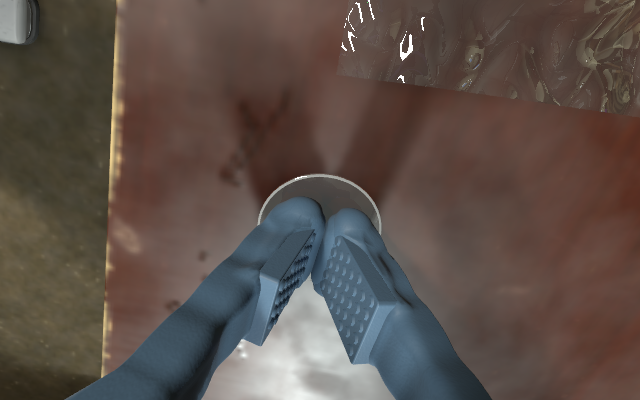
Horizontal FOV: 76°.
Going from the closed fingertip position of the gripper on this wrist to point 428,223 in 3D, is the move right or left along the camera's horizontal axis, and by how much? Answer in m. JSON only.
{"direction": "right", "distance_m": 0.037}

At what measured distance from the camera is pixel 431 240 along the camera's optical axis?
0.453 ft

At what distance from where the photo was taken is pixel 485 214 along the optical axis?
134mm

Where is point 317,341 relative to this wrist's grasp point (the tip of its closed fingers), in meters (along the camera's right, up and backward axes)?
(0.000, -0.043, -0.024)

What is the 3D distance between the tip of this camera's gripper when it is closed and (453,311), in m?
0.061

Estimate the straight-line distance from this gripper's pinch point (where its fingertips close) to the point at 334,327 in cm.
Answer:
4.2

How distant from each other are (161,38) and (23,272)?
114.7cm

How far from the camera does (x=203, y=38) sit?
0.357 ft

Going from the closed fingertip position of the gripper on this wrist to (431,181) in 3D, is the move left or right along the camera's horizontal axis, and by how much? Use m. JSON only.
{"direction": "right", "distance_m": 0.036}

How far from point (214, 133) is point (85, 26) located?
2.642 feet

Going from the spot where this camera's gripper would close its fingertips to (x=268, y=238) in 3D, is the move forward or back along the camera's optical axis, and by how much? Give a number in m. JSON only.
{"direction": "back", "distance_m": 0.027}

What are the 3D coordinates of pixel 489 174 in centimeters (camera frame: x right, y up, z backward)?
(5.3, 0.8, -12.7)

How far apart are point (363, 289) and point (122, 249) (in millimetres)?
87

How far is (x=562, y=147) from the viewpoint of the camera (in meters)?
0.123

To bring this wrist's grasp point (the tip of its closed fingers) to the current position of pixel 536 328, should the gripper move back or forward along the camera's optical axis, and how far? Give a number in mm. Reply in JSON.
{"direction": "forward", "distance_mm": 21}

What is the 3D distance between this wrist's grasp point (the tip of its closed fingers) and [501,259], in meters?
0.065

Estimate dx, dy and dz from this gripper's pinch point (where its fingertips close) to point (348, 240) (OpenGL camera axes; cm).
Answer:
(0.9, 0.1, 1.8)

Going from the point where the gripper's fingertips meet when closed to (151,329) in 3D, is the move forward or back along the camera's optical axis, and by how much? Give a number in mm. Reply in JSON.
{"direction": "forward", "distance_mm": 20}

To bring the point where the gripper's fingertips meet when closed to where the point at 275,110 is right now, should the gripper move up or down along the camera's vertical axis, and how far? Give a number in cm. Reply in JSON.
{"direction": "up", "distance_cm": 3.8}

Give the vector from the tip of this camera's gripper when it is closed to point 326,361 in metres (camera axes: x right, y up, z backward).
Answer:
(0.003, -0.052, -0.029)
